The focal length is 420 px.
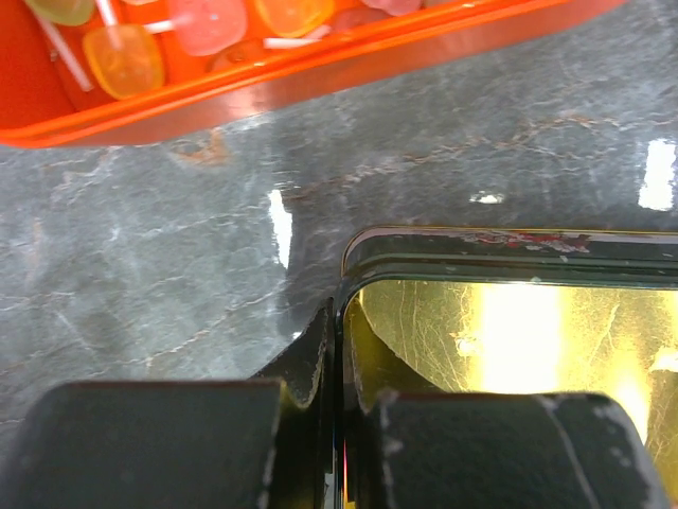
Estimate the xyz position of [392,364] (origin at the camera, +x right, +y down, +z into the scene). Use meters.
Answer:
(0.010, 0.023, 0.088)

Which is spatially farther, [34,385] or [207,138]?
[34,385]

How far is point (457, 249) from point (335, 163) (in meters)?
0.051

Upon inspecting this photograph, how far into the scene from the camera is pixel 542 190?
14.6 cm

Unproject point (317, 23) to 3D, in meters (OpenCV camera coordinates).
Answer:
(-0.009, -0.071, 0.126)

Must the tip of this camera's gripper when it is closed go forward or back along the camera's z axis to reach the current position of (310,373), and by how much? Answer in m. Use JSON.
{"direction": "back", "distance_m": 0.067}

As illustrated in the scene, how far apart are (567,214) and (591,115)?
0.113 feet

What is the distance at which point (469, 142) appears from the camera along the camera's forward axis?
14.2cm

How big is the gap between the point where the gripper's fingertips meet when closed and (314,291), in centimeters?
1.4

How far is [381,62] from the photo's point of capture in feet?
0.342

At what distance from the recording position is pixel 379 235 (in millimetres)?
140

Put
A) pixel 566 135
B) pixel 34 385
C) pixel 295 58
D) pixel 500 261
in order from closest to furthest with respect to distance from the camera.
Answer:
pixel 295 58
pixel 500 261
pixel 566 135
pixel 34 385

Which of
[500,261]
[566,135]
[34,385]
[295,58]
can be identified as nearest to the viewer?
[295,58]

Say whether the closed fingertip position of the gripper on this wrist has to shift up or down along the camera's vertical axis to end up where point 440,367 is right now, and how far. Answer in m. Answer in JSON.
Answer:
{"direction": "down", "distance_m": 0.024}

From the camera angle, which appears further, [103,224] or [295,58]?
[103,224]

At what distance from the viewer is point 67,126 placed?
8.6cm

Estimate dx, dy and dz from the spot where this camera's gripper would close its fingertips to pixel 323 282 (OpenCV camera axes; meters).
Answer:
(-0.006, -0.009, 0.007)

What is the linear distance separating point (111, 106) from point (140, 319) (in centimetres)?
10.0

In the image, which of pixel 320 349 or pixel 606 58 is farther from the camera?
pixel 606 58

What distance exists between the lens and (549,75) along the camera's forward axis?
0.447ft

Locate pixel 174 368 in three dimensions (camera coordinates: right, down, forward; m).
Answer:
(-0.069, 0.045, 0.167)

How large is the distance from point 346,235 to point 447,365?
0.062 metres

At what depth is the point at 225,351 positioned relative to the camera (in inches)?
6.47

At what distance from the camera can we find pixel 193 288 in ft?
0.516

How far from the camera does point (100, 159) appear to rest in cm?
14.4

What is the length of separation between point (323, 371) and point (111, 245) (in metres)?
0.110

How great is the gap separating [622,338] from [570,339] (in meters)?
0.019
